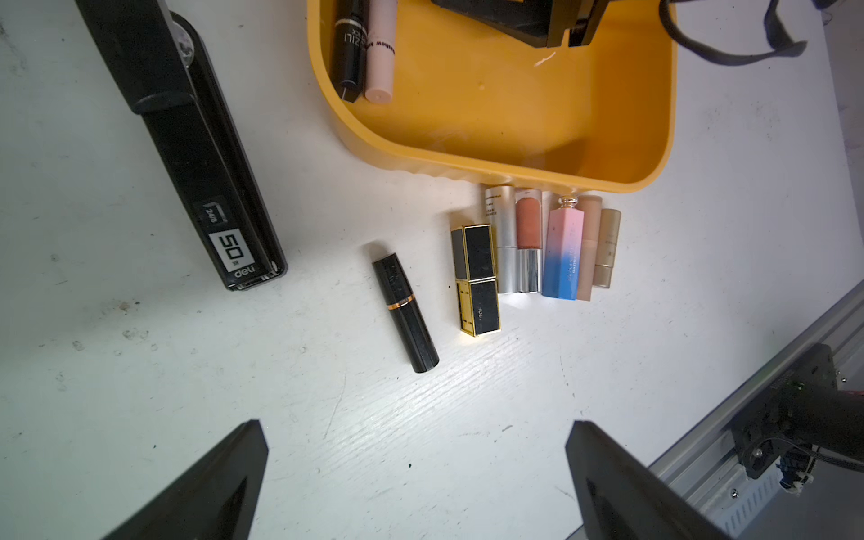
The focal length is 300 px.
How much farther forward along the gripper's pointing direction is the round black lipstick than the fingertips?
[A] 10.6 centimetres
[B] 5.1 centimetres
A
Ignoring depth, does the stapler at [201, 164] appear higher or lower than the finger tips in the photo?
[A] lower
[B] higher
B
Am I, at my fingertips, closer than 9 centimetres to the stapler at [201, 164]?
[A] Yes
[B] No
B
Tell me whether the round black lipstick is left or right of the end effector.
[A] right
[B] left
B
